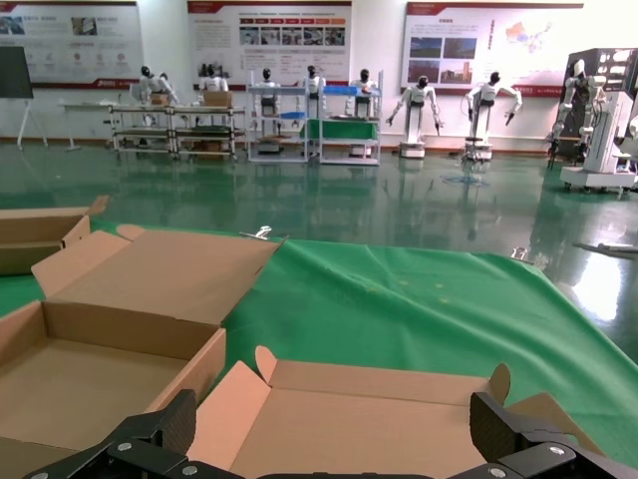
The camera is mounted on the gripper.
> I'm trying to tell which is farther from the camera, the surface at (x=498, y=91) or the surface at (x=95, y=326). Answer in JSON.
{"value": "surface at (x=498, y=91)"}
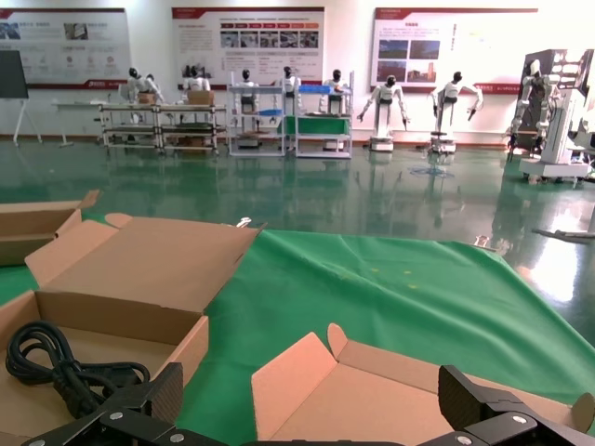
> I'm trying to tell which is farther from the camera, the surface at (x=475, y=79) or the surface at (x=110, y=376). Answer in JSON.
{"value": "surface at (x=475, y=79)"}
